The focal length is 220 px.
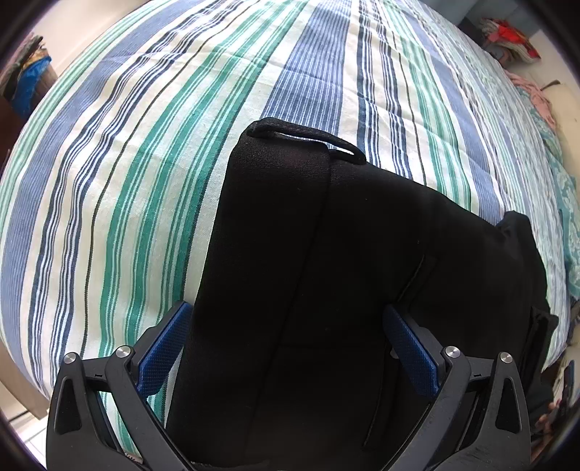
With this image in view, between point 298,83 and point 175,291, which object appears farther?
point 298,83

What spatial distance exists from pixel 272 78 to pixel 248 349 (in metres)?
0.175

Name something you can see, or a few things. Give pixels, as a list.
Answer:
- black pants (312, 275)

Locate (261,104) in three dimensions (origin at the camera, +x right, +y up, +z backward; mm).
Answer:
(-17, 90, -130)

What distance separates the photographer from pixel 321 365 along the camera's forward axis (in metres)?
0.092

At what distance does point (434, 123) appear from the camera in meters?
0.169

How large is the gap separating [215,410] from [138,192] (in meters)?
0.117

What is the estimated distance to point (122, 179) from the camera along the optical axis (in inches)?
3.90

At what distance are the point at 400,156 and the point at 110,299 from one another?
210mm

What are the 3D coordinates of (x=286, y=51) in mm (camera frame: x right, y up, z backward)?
(0, 171, -150)

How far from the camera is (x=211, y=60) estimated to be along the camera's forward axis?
0.130 meters

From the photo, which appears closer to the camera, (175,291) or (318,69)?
(175,291)

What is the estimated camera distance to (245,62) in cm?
13.6

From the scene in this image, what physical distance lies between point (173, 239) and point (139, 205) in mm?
28

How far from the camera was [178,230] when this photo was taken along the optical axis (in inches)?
3.99

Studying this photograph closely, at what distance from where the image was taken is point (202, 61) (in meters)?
0.128

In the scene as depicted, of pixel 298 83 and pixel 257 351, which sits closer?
pixel 257 351

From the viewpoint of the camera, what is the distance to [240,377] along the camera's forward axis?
0.269 ft
